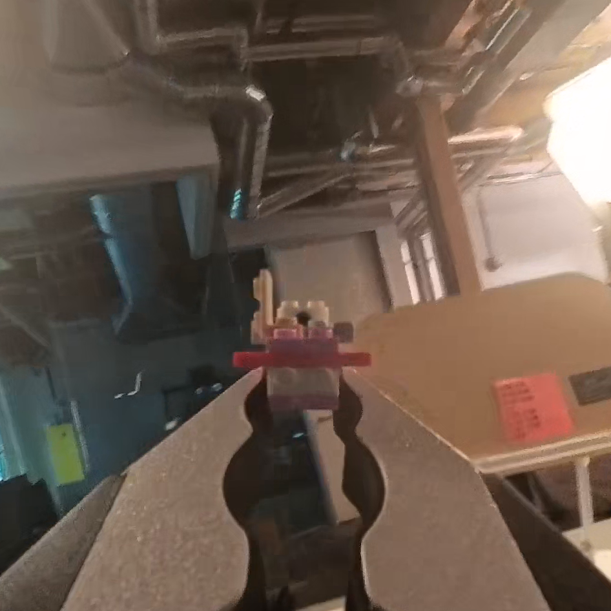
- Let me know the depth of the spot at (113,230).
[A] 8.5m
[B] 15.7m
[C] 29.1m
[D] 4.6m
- D
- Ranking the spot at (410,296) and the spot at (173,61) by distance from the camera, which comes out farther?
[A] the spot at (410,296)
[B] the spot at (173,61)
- A
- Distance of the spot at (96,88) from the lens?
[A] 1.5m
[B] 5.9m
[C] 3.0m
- C
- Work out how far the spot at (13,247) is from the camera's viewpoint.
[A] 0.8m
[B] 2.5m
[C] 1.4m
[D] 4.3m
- D
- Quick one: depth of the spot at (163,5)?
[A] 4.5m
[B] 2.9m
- B
